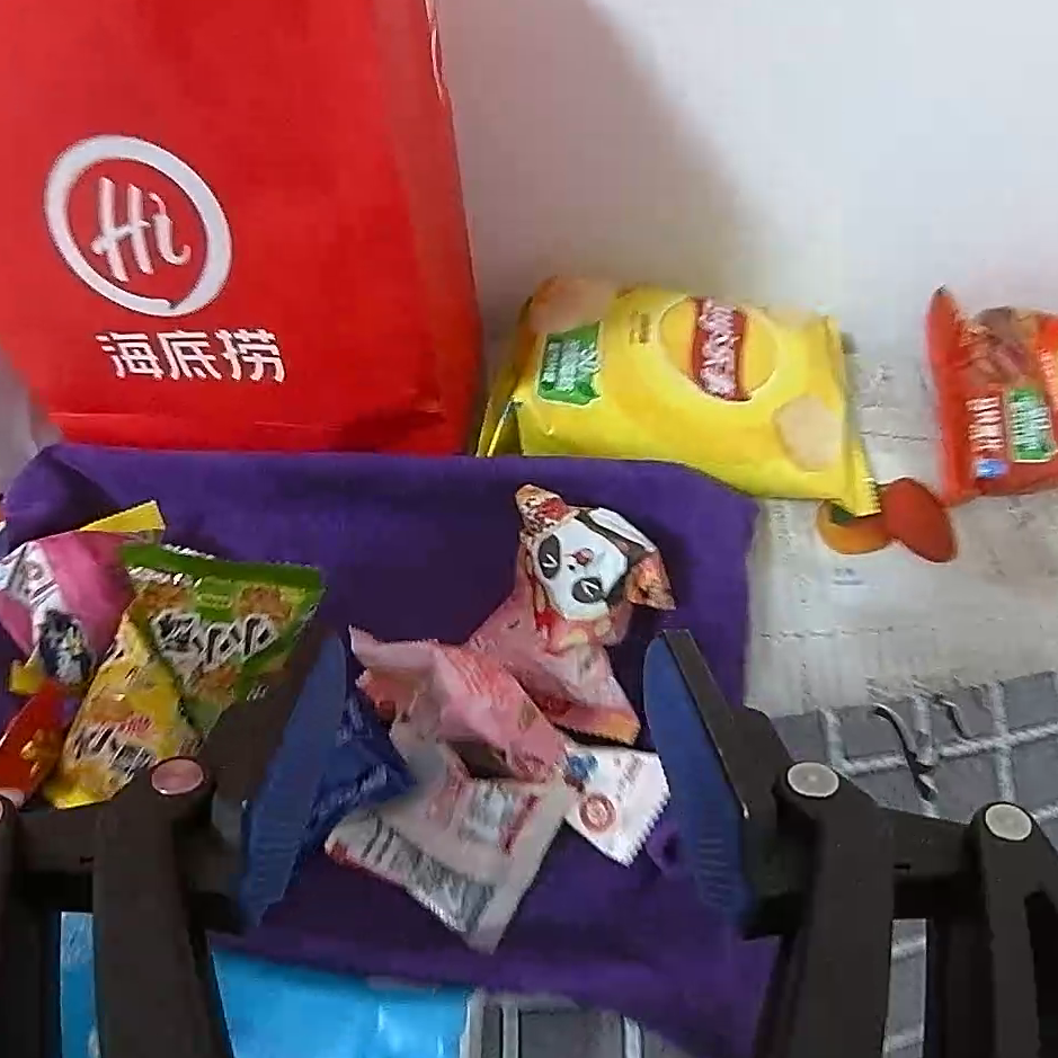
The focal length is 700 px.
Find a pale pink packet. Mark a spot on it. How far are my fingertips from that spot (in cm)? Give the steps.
Where the fingertips would meet: at (500, 659), depth ≈ 12.9 cm
Pale pink packet: at (459, 695), depth ≈ 22.1 cm
Ahead = object depth - fingertip depth = 22.1 - 12.9 = 9.2 cm
Right of the fingertips ≈ -1.3 cm
Down from the fingertips ≈ 3.9 cm
Distance = √(ahead² + right² + down²) = √(9.2² + (-1.3)² + 3.9²) = 10.1 cm
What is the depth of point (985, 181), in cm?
29.8
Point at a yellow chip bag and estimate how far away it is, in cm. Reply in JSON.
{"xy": [728, 390], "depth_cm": 31.1}
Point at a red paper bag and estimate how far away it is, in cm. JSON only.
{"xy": [177, 145], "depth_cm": 19.7}
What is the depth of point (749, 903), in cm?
6.3
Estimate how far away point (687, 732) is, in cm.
9.2
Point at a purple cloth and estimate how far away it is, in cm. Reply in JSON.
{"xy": [415, 543], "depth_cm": 30.6}
